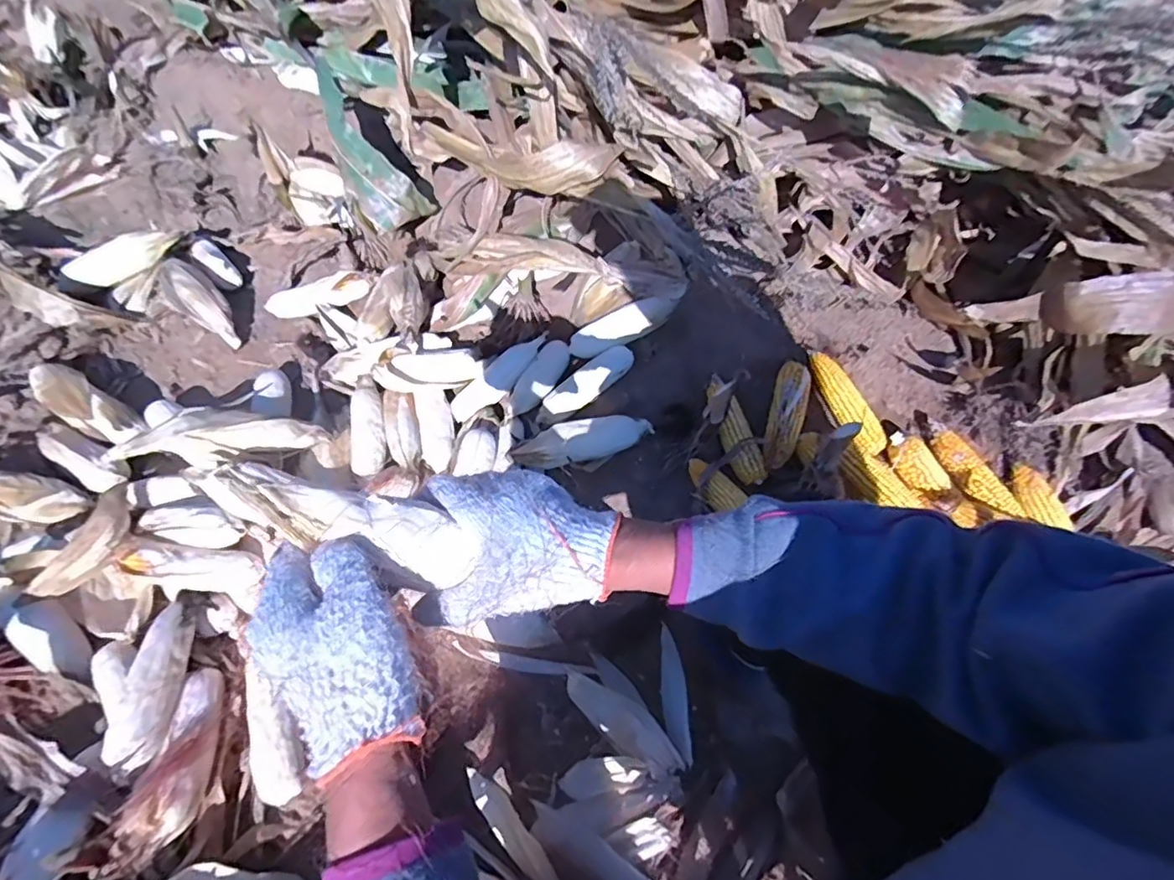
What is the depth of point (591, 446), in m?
0.883
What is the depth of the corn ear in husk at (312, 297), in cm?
106.7
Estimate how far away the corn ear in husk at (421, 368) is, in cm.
94.9
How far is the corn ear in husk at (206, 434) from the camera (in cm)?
84.8
